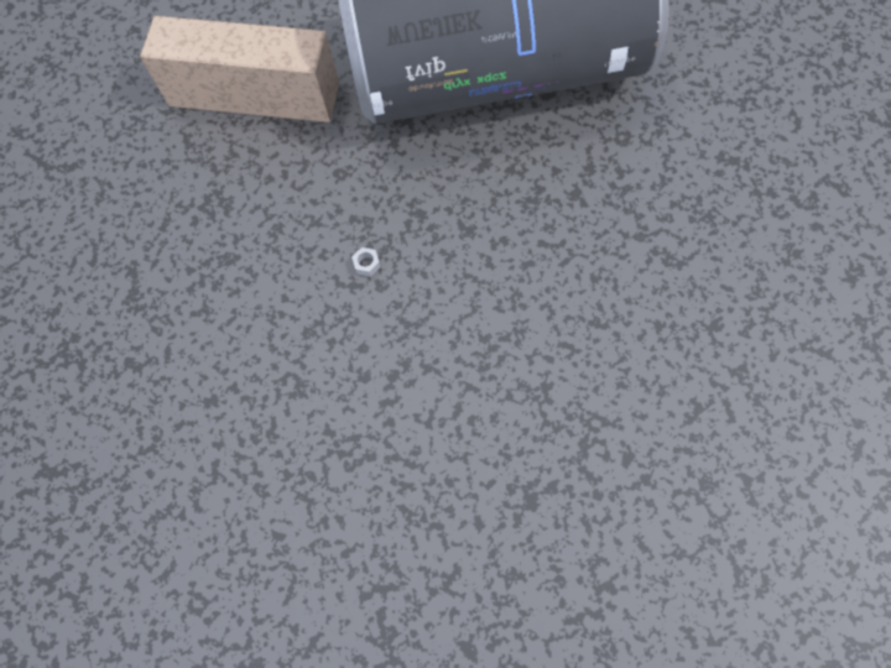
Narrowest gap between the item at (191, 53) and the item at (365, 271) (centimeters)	6.6
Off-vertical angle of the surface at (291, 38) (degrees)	90
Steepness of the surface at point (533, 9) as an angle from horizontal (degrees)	42
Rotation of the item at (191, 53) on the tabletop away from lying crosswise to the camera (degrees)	9
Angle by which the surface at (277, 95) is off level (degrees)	90
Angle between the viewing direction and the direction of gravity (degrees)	21
